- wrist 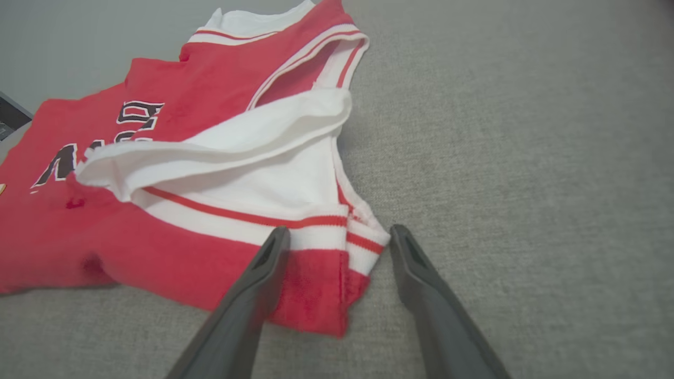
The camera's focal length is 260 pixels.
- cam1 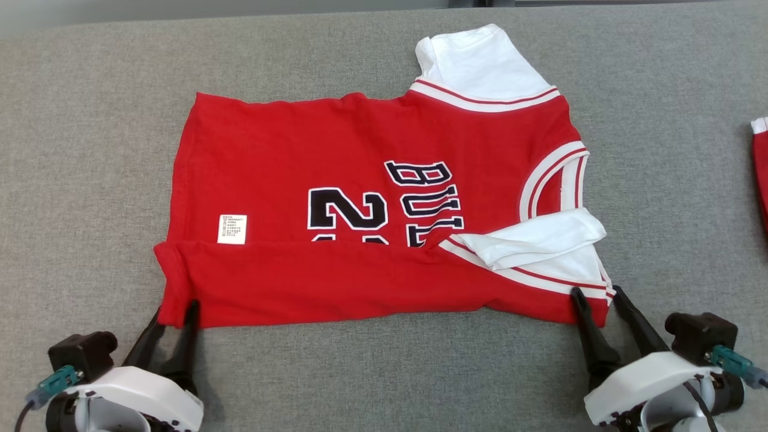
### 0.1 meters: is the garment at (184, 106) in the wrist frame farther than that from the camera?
yep

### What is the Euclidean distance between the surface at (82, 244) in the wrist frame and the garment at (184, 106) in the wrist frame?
About 0.108 meters, straight-line.

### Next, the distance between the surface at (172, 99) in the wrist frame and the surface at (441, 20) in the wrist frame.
Approximately 0.193 meters.

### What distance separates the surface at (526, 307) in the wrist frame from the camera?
About 0.076 meters from the camera.

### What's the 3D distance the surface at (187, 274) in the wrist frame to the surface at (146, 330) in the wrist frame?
My estimate is 0.036 meters.

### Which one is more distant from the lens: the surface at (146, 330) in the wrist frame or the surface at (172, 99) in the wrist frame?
That's the surface at (172, 99) in the wrist frame.

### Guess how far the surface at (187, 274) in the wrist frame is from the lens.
Close to 0.106 meters.

